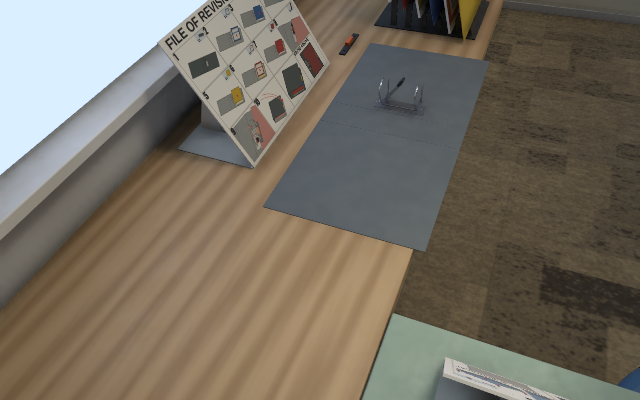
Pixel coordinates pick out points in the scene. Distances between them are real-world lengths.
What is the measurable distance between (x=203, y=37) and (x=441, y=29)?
713 millimetres

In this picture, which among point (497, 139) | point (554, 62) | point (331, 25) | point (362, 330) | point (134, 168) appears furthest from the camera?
point (554, 62)

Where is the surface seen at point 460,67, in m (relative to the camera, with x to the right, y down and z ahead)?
(0.353, -0.332, 1.241)

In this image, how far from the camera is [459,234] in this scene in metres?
1.893

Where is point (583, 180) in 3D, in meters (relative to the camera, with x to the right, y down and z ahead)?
(1.092, -0.081, 2.050)

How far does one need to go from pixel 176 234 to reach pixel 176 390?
30.0cm

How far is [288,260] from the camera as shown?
863 mm

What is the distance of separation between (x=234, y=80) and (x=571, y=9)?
2714 mm

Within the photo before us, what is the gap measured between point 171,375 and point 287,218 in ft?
1.114

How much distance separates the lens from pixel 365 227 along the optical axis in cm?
90.1

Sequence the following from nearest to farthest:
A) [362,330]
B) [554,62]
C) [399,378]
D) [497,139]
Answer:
1. [399,378]
2. [362,330]
3. [497,139]
4. [554,62]

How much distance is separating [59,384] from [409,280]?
125.0cm

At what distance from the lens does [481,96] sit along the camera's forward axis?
2.486 m

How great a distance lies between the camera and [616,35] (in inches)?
110.52

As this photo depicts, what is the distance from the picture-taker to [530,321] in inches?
64.09

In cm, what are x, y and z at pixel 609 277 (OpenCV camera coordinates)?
(101.0, 27.0, 172.5)

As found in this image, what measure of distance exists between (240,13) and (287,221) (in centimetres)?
46.8

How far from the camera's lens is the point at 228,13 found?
1.025 metres

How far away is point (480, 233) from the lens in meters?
1.890

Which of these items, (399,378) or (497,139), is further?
(497,139)

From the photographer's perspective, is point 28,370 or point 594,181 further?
point 594,181

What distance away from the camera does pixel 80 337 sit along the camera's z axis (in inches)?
30.83

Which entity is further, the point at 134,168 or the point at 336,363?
the point at 134,168
